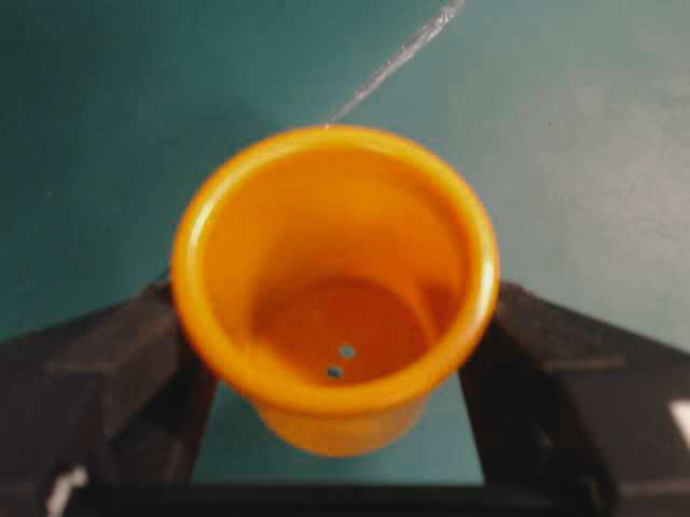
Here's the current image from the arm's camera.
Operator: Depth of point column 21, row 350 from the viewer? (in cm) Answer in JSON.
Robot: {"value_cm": 10.2}
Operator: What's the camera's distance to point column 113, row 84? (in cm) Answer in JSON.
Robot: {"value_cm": 22.0}
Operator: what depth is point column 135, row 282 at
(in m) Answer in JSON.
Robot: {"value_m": 0.192}
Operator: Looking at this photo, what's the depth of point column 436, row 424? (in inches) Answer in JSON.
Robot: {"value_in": 7.0}
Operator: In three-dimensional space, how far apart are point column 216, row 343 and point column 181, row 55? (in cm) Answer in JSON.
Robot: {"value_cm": 14.2}
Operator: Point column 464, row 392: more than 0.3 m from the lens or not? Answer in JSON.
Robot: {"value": false}
